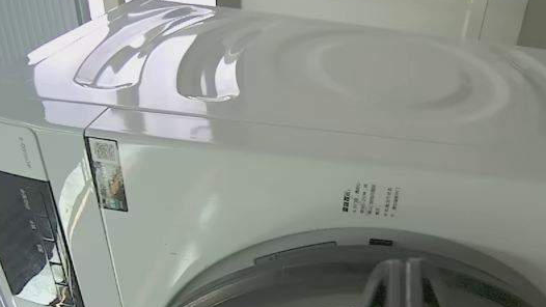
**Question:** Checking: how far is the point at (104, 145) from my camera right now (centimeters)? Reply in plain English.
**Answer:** It's roughly 42.9 cm from the lens.

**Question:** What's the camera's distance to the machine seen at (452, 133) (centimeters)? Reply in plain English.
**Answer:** About 43.4 cm.

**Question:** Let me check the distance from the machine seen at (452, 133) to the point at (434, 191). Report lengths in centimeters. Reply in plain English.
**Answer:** Straight line: 6.5 cm.

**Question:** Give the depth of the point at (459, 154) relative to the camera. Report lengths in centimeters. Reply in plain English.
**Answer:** Approximately 40.5 cm.

